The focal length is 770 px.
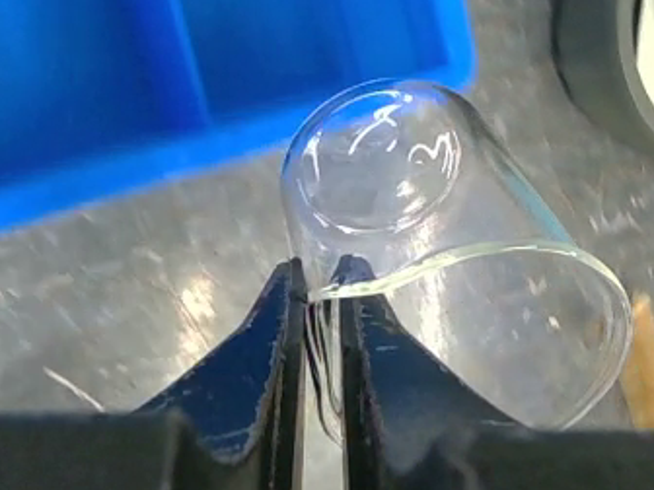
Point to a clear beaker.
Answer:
(450, 238)

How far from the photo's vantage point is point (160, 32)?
0.835 ft

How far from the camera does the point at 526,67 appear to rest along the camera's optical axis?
0.371 m

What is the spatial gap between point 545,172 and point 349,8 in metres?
0.145

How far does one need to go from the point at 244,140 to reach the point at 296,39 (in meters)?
0.102

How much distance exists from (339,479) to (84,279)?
26.6 cm

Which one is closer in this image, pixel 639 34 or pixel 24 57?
pixel 24 57

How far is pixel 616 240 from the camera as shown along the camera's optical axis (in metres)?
0.411

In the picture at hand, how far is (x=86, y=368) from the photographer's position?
0.977ft

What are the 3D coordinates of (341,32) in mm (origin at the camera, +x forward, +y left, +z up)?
(308, -6, 88)

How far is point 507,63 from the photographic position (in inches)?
14.43

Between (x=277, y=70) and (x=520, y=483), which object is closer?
(x=520, y=483)

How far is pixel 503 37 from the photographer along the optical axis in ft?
1.193

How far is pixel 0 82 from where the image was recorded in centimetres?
26.8

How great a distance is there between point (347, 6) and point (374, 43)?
0.072 feet

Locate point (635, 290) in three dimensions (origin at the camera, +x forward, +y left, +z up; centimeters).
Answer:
(42.2, -17.0, -2.5)

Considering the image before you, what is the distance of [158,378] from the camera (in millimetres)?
311

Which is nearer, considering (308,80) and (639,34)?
(308,80)
